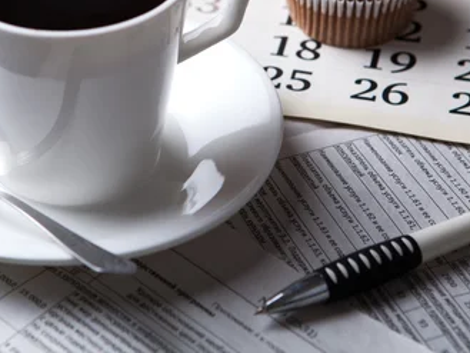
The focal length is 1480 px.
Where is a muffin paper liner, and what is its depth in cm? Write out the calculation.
Pixel: (350, 15)
Opposite edges: (289, 13), (412, 15)
Apparent size = sqrt((412 - 289)**2 + (15 - 13)**2) = 123 px
Physical size ~ 4.8 cm
Distance = focal length * physical size / apparent size = 1480 * 4.8 / 123 = 57.8 cm
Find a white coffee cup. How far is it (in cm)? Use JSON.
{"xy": [89, 72], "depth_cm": 44.8}
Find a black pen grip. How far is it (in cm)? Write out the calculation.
Pixel: (370, 266)
Opposite edges: (327, 285), (419, 247)
Apparent size = sqrt((419 - 327)**2 + (285 - 247)**2) = 100 px
Physical size ~ 3.1 cm
Distance = focal length * physical size / apparent size = 1480 * 3.1 / 100 = 45.9 cm
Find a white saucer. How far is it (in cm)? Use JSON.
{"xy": [135, 226], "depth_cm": 46.5}
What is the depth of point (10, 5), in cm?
47.0
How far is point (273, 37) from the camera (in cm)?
58.5
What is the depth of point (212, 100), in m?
0.520
